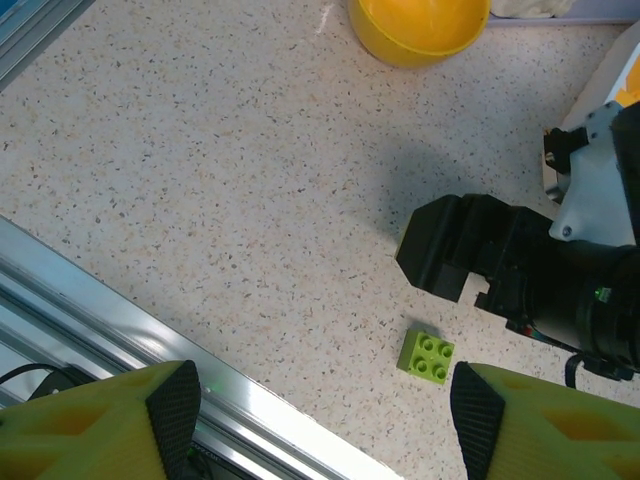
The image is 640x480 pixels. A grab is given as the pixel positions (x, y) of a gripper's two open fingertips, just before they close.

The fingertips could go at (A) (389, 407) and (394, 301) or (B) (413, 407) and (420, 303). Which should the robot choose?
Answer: B

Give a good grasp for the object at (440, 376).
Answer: [[391, 343], [452, 367]]

